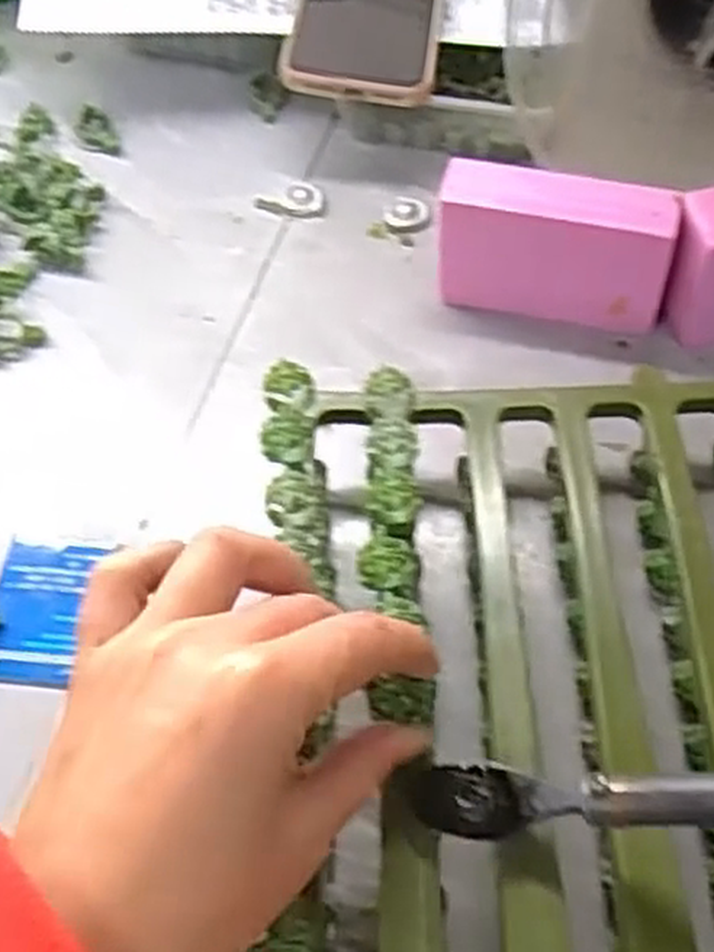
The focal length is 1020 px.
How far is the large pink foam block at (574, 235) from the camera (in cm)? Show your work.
Endpoints: (437, 227), (671, 266)
Physical size ≈ 11.3 cm
Size in pixels = √((671 - 437)² + (266 - 227)²) = 237 px
Depth = focal length · physical size / size in pixels = 1020 · 11.3 / 237 = 48.6 cm
